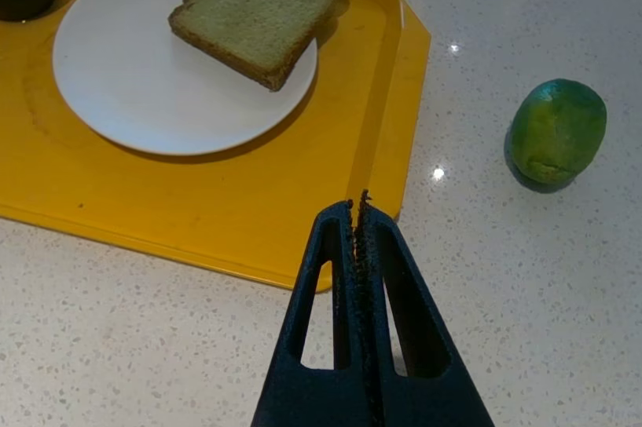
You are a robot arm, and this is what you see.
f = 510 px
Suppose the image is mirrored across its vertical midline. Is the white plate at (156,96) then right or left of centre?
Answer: right
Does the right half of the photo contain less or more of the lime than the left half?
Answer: more
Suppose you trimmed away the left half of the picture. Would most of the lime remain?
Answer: yes
